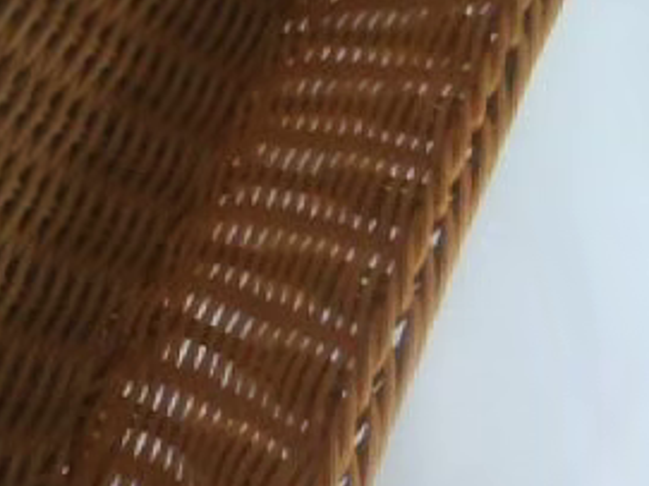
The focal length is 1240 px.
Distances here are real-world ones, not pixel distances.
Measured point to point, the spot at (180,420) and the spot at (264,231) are 5 centimeters apart.
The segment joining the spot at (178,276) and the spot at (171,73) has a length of 6 centimeters.
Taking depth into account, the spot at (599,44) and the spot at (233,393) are 22 centimeters apart.
